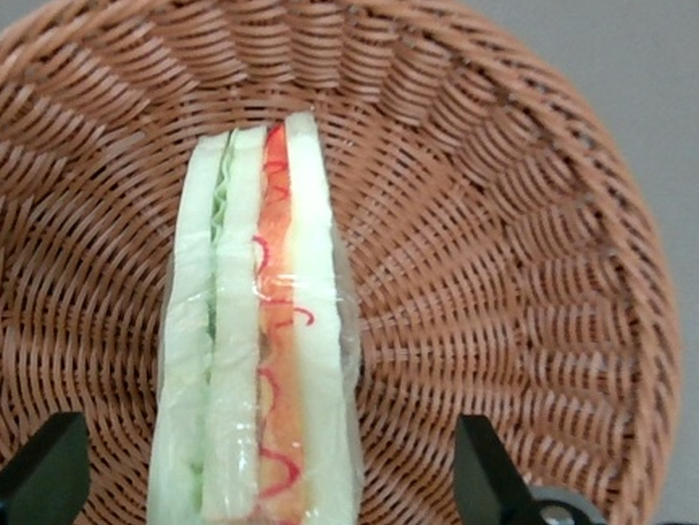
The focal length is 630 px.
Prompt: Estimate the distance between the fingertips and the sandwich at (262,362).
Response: 1.8 cm

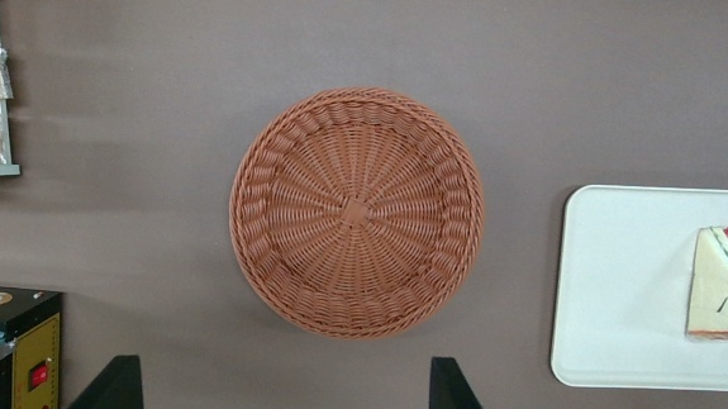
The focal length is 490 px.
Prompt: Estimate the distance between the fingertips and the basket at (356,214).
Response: 44.9 cm

